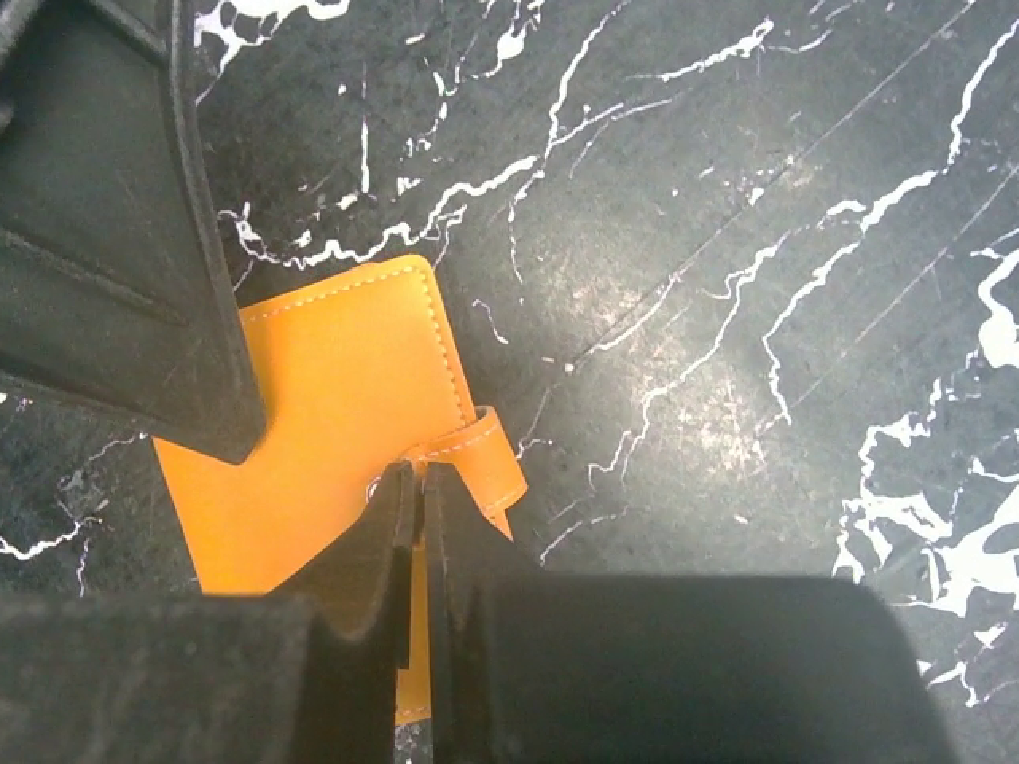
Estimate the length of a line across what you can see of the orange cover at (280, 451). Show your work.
Real size: about 7.7 cm
Opposite edges: (169, 489), (466, 390)
Size in the image = sqrt((466 - 169)^2 + (489 - 390)^2) = 313 px
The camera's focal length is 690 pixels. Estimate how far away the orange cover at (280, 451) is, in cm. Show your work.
Depth = focal length * real size / size in the image = 690 * 7.7 / 313 = 17.0 cm
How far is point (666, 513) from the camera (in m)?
0.167
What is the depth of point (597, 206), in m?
0.166
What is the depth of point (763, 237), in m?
0.161
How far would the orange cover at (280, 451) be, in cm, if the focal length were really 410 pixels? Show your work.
Depth = focal length * real size / size in the image = 410 * 7.7 / 313 = 10.1 cm
